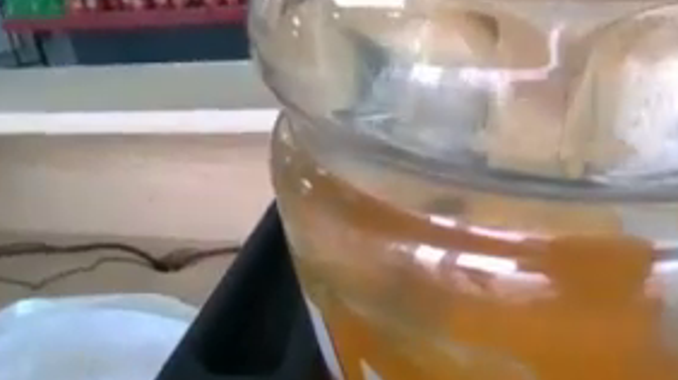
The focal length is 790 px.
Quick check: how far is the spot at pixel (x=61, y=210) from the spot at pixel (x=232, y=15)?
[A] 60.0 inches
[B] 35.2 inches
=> A
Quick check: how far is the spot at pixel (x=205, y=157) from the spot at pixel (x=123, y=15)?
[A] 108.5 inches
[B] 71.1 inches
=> B
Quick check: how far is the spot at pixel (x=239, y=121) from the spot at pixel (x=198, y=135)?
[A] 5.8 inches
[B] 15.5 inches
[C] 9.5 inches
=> A
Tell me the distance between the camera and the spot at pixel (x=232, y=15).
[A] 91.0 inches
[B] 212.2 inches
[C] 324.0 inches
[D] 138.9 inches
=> A
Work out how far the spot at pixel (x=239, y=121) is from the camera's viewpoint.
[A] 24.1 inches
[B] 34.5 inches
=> A
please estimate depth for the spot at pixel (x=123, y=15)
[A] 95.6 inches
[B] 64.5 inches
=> A
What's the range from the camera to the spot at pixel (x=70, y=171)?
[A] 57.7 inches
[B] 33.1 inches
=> B
